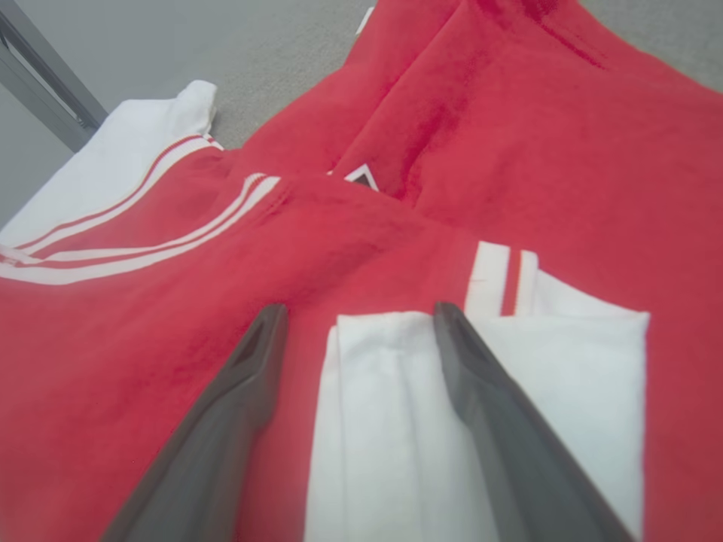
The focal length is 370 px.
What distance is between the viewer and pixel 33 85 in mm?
402

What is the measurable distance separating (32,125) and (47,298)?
397 millimetres

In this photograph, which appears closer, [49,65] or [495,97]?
[495,97]

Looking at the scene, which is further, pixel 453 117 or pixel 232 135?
pixel 232 135

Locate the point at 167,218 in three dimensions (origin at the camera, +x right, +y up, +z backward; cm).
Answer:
(-8.9, 2.4, -17.0)

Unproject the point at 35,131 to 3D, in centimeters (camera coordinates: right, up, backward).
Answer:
(-37.9, 16.2, -41.7)

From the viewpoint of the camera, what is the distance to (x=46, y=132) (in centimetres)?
42.7

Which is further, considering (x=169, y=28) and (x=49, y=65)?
(x=169, y=28)

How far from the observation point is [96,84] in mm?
452

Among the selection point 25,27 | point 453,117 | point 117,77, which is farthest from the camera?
point 117,77

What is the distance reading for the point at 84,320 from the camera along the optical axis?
14.7 centimetres

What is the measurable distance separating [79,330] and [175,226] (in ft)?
0.182

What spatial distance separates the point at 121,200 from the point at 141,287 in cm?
6.6

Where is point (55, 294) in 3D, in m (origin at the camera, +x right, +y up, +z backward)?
(-0.132, -0.010, -0.159)

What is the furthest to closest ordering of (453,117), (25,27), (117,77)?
1. (117,77)
2. (25,27)
3. (453,117)

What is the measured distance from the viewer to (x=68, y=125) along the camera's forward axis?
1.459 feet

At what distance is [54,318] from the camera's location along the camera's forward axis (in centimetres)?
15.1

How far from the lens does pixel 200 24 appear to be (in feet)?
1.678

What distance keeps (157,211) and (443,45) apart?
5.96 inches

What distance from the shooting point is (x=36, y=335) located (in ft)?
0.485

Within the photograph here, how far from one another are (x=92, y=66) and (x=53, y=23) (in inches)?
2.21

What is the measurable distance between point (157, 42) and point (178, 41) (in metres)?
0.029

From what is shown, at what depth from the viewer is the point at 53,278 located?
16.4 cm
